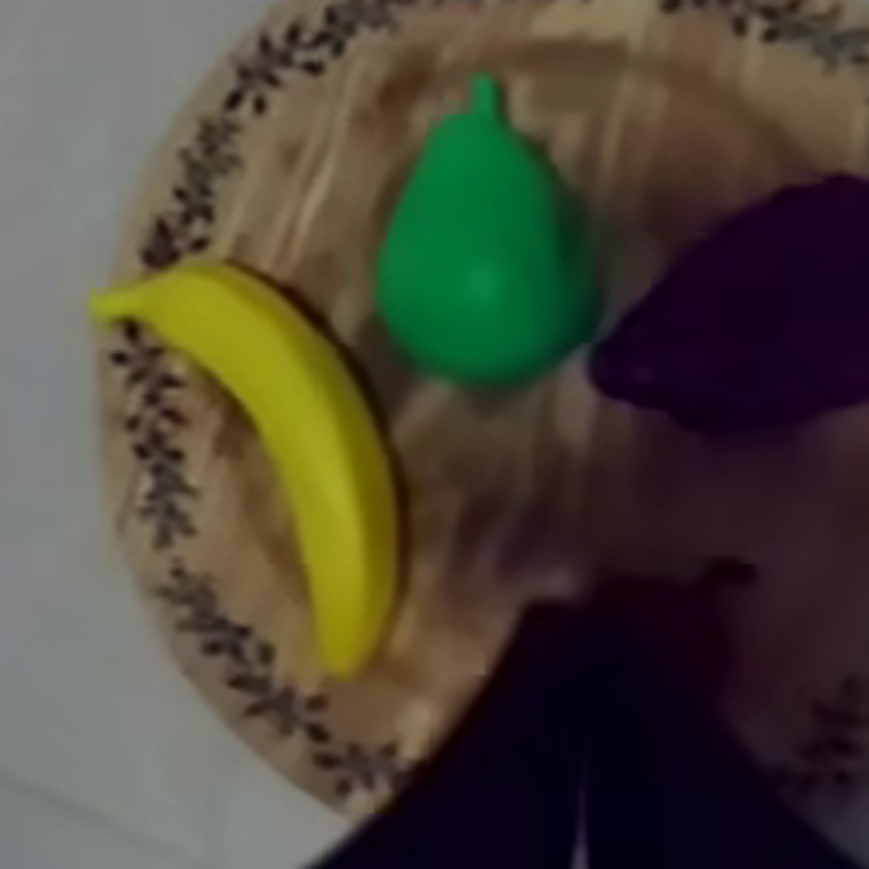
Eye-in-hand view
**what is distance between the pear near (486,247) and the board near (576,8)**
About 9.5 cm.

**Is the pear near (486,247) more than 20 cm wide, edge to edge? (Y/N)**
N

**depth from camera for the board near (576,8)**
The camera is 42.5 cm from the board near (576,8).

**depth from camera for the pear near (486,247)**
About 37.9 cm.

